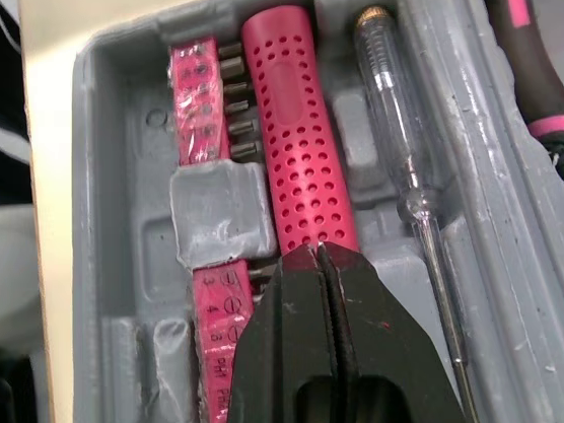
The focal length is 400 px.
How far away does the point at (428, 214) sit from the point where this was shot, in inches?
Approximately 4.3 in.
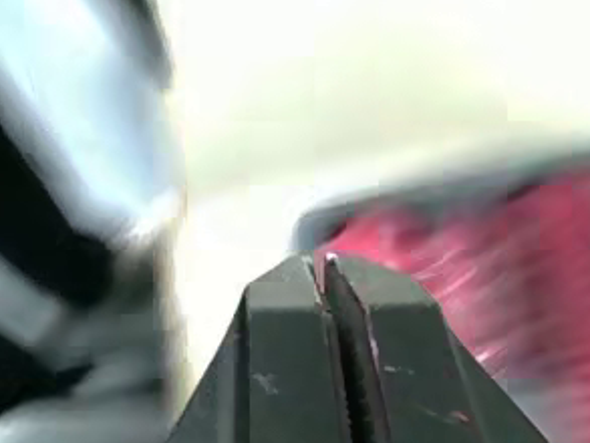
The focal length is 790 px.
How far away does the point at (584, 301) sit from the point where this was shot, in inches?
Approximately 7.4 in.
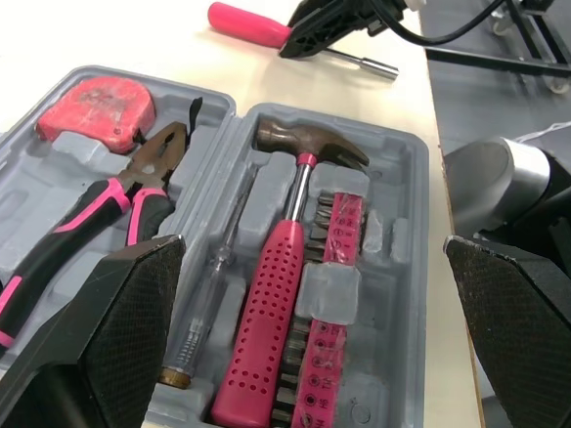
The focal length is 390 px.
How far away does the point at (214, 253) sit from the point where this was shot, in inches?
Approximately 7.7 in.
